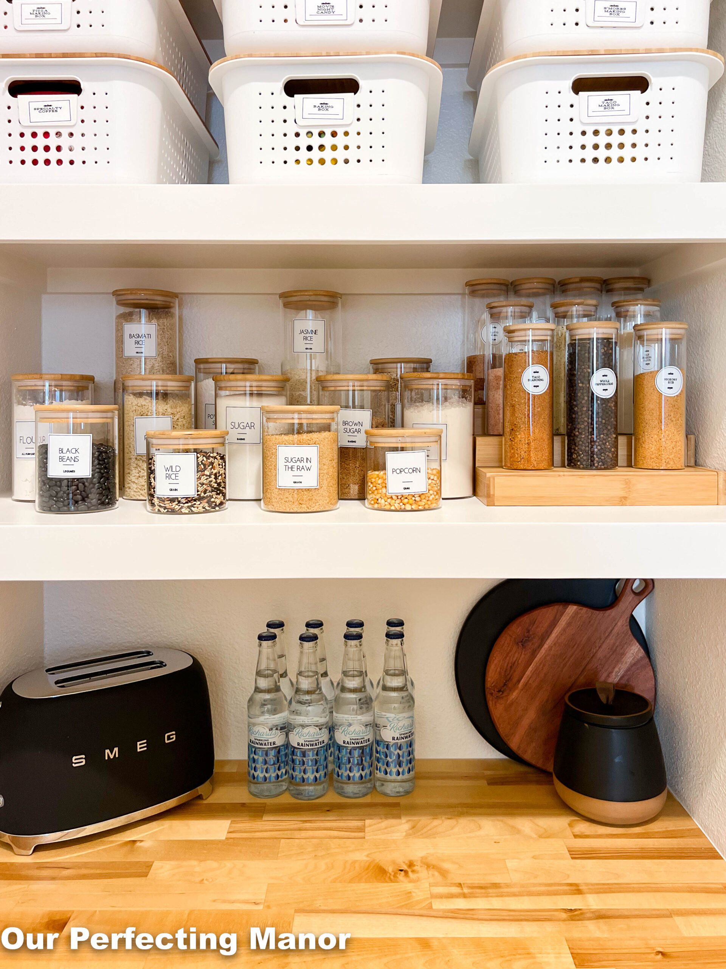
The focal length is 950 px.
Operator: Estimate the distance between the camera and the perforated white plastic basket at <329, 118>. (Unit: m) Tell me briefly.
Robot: 1.14 metres or so.
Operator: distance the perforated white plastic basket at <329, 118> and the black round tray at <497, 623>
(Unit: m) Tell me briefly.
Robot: They're about 0.77 metres apart.
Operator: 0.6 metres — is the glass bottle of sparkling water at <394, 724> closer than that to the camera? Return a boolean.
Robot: false
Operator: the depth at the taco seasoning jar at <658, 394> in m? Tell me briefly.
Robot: Somewhere near 1.23 metres.
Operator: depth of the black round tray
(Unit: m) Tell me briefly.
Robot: That's 1.46 metres.
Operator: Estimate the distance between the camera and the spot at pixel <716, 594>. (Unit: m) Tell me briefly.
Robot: The spot at pixel <716, 594> sits about 1.26 metres away.
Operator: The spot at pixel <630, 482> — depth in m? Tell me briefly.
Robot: I'd estimate 1.20 metres.
